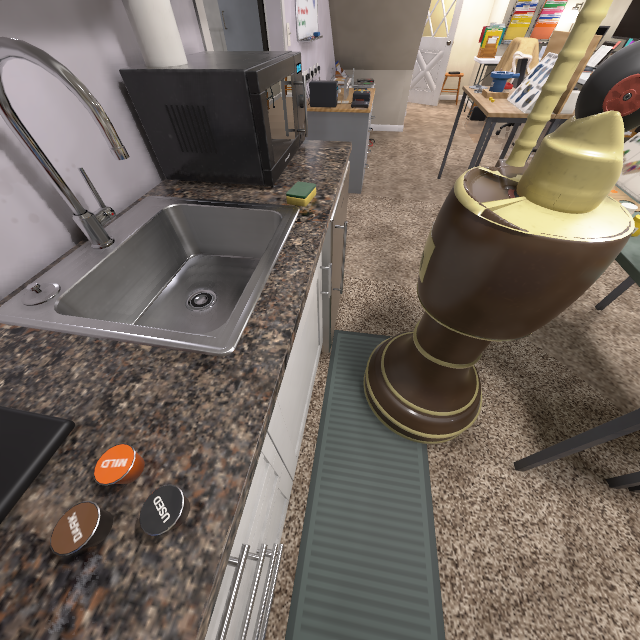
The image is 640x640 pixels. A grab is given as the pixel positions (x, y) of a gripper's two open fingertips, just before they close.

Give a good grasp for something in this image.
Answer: [[70, 563], [121, 506]]

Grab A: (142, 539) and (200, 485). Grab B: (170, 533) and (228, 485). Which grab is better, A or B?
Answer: A

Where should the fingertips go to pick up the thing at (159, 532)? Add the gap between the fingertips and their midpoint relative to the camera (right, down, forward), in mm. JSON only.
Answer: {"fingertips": [[157, 548], [186, 478]], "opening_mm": 66, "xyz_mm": [-169, 219, 300]}

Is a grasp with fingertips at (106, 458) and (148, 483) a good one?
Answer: Yes

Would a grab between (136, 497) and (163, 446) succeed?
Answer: No

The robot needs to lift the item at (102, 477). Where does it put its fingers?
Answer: [[107, 494], [136, 443]]

